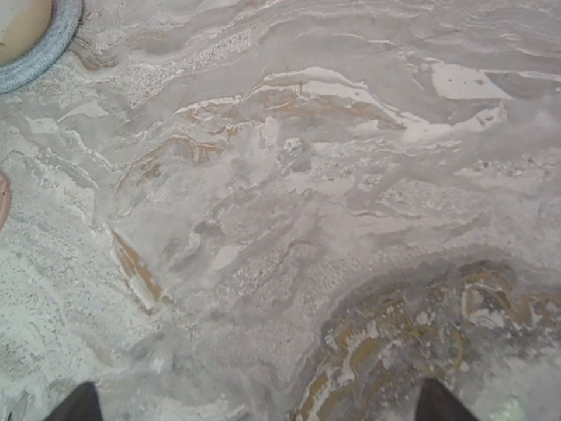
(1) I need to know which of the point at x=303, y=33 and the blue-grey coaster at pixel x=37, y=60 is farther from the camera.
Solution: That's the blue-grey coaster at pixel x=37, y=60.
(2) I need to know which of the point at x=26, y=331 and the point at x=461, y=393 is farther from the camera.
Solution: That's the point at x=26, y=331.
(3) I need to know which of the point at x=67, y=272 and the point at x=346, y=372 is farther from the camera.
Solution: That's the point at x=67, y=272.
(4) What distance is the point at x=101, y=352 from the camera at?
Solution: Approximately 0.192 m.
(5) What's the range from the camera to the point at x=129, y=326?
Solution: It's 0.194 m away.
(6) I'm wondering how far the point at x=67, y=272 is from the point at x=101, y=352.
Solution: About 0.048 m, straight-line.
